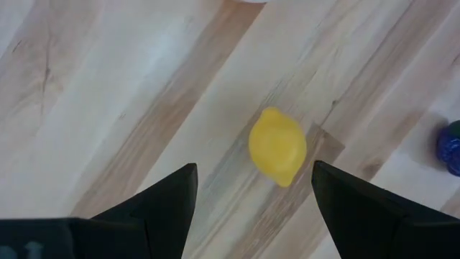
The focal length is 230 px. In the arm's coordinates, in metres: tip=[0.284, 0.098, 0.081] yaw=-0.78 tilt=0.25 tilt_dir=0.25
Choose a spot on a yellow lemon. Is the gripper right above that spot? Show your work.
Yellow lemon: at (277, 137)
Where the gripper would land: (230, 140)
Error right in the picture ≈ 0.027 m
Error up in the picture ≈ 0.008 m
Picture right, in the arm's axes = (cos(yaw), sin(yaw)) = (cos(-0.78), sin(-0.78)) = (0.711, -0.703)
Picture up, in the arm's axes = (-sin(yaw), cos(yaw)) = (0.703, 0.711)
Move = error right × picture right + error up × picture up = 0.027 × (0.711, -0.703) + 0.008 × (0.703, 0.711) = (0.025, -0.013) m
Target = tip + move = (0.284, 0.098) + (0.025, -0.013) = (0.309, 0.085) m
Length of the move = √(0.025² + (-0.013)²) = 0.028 m
Lined up (within 0.02 m)? 0.028 ≥ 0.02, so no
